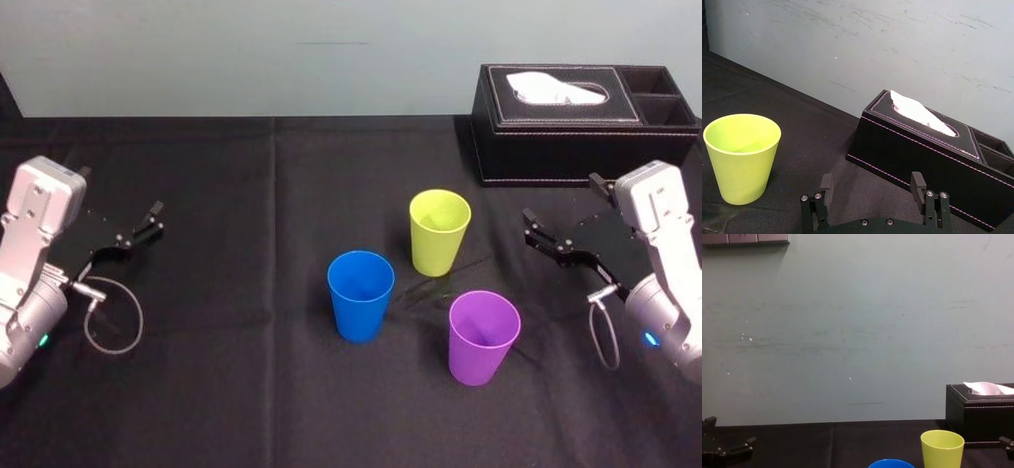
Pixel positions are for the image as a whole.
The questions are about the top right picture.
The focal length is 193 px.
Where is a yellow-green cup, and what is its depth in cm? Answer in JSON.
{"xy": [742, 156], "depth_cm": 15.7}
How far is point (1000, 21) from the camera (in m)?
0.495
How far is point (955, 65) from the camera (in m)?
0.567
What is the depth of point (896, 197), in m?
0.282
